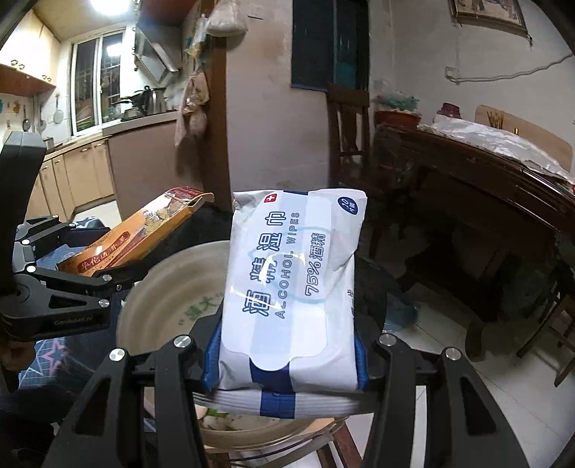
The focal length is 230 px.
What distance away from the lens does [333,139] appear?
1.288 metres

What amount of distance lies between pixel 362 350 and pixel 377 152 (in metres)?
1.620

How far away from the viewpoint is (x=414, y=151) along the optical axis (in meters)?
0.450

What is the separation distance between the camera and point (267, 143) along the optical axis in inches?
42.96

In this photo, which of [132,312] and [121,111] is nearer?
[132,312]

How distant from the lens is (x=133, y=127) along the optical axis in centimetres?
86.5

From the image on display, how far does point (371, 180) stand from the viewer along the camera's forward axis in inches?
49.49

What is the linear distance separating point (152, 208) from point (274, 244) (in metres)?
0.143

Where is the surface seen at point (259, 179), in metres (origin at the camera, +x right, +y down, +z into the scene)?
(-0.145, -0.278, 1.155)

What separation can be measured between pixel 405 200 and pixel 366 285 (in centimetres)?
88.3

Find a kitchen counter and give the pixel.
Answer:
(141, 124)

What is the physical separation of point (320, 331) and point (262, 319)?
0.077 feet

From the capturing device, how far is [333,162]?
135.4 centimetres

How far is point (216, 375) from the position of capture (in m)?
0.068

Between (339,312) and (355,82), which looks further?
(355,82)

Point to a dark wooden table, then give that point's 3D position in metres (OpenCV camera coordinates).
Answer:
(471, 173), at (0.382, -0.128, 0.350)

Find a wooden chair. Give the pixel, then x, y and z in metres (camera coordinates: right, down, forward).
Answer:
[348,132], at (0.381, -0.639, 1.315)

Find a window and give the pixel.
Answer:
(96, 76)

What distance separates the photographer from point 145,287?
235 mm

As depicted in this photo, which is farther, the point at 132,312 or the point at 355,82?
the point at 355,82

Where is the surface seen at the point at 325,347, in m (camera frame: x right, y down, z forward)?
(0.014, 0.041, 0.076)
